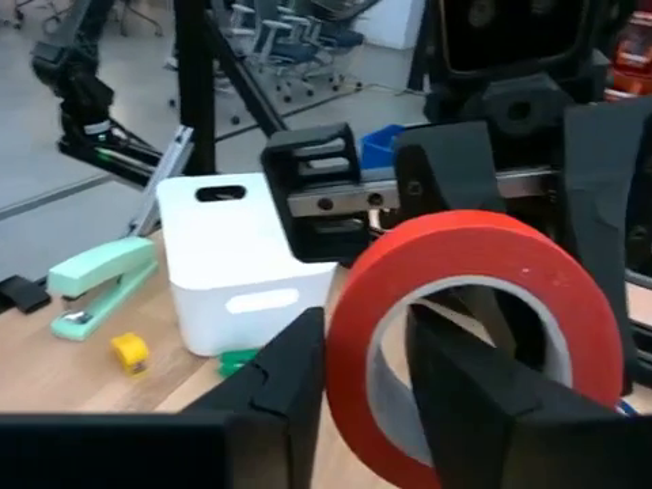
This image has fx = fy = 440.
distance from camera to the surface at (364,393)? The camera is 9.3 centimetres from the surface at (364,393).
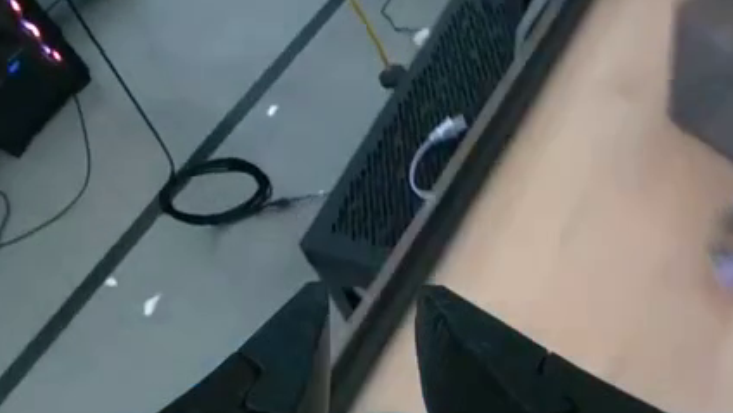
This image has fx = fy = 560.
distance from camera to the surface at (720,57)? The camera is 33.7 centimetres from the surface at (720,57).
